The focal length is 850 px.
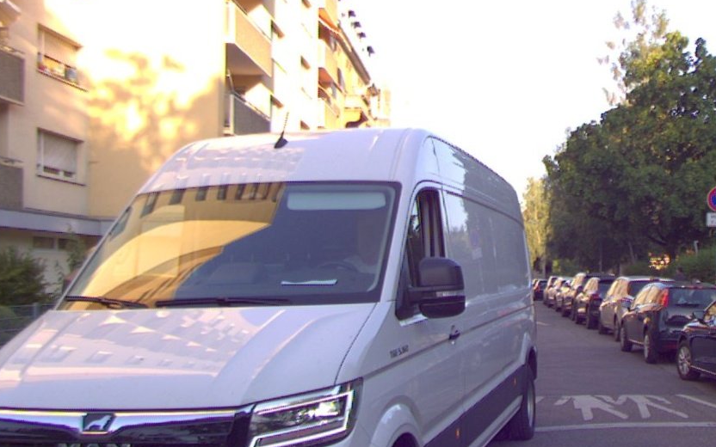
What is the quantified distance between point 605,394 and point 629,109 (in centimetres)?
3310

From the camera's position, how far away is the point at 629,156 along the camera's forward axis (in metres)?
40.2

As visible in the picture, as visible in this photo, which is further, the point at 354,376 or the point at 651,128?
the point at 651,128

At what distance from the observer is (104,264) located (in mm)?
5020

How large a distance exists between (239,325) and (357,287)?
2.02 feet

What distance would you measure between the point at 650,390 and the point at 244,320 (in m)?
8.37

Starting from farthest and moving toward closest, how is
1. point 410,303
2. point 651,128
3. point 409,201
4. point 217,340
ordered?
point 651,128, point 409,201, point 410,303, point 217,340

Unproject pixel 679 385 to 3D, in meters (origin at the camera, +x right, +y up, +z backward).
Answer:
(4.43, -2.15, -11.22)

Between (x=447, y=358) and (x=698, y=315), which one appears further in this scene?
(x=698, y=315)

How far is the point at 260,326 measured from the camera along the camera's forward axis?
382cm

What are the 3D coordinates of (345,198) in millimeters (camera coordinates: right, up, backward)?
(-59, 129, -4768)

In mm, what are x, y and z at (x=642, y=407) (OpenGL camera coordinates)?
(3306, -2067, -9527)

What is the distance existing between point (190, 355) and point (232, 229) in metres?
2.33

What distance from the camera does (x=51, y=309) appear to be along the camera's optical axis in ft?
14.7

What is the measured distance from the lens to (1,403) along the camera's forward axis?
3747 mm

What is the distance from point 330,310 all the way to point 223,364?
60 cm

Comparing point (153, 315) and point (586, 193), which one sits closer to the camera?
point (153, 315)

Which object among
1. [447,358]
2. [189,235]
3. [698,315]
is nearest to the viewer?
[447,358]

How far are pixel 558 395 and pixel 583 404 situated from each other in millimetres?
834

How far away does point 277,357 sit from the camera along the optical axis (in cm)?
363

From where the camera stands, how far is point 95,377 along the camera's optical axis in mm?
3689

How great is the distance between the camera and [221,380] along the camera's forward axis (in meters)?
3.51

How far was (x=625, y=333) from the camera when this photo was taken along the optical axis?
17.4m
